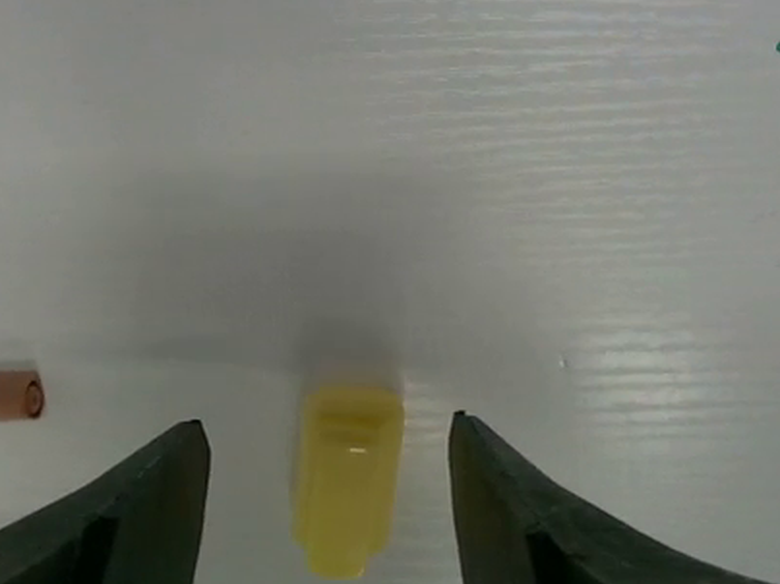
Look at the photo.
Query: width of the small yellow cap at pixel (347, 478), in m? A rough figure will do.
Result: about 0.02 m
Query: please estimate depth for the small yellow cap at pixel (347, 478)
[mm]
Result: about 175 mm
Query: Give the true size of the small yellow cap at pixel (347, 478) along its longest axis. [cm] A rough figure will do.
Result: about 5 cm
